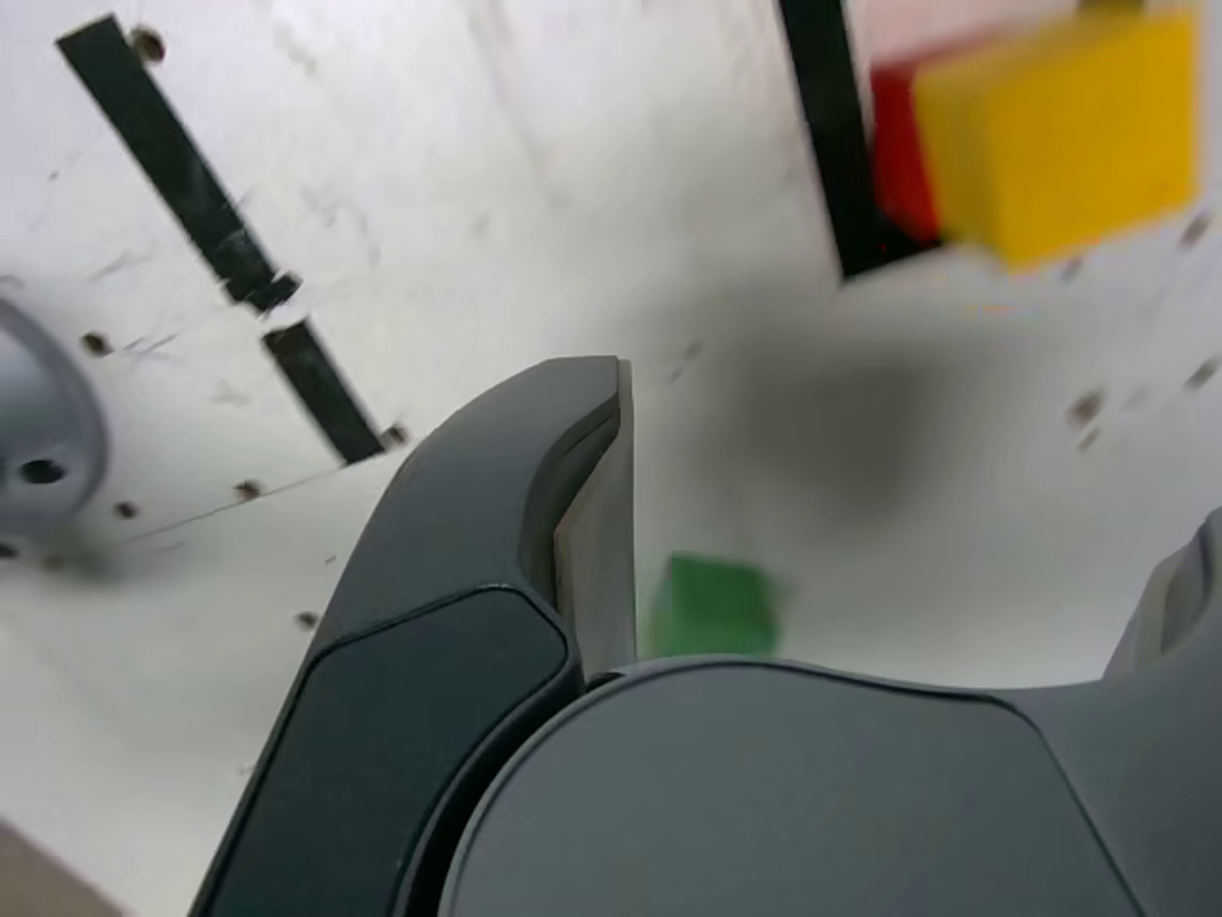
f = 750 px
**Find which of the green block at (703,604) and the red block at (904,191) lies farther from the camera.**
The green block is the more distant one.

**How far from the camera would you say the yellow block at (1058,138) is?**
The depth is 0.147m.

